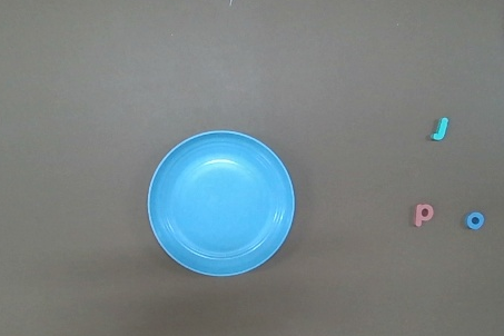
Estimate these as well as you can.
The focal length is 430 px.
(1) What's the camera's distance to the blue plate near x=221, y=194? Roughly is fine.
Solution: 0.60 m.
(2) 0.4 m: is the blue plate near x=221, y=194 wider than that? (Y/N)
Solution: N.
